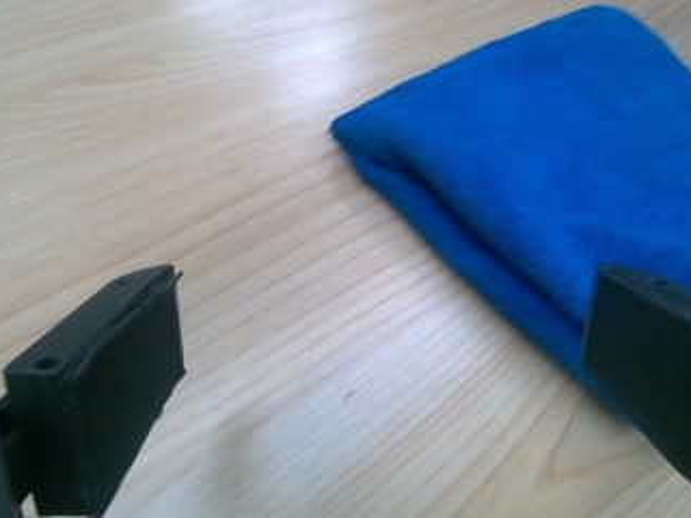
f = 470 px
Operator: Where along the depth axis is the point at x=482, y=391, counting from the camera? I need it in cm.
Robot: approximately 14.0cm
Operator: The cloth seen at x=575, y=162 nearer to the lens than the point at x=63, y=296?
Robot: no
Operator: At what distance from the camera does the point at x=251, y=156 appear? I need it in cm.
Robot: approximately 18.8cm
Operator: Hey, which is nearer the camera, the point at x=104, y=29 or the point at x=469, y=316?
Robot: the point at x=469, y=316
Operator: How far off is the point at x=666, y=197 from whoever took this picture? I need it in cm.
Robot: approximately 17.3cm
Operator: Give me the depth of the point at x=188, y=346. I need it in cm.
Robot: approximately 14.2cm
